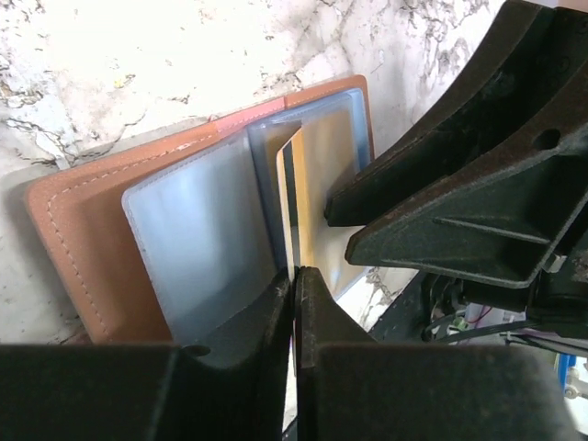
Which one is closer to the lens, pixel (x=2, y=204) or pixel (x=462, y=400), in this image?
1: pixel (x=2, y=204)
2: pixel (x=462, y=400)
2: pixel (x=462, y=400)
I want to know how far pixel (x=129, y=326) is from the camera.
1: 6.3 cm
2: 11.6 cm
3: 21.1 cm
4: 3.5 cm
2: 11.6 cm
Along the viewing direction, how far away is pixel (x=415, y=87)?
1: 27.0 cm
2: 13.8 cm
1: 27.0 cm
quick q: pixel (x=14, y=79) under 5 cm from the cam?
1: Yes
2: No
2: No
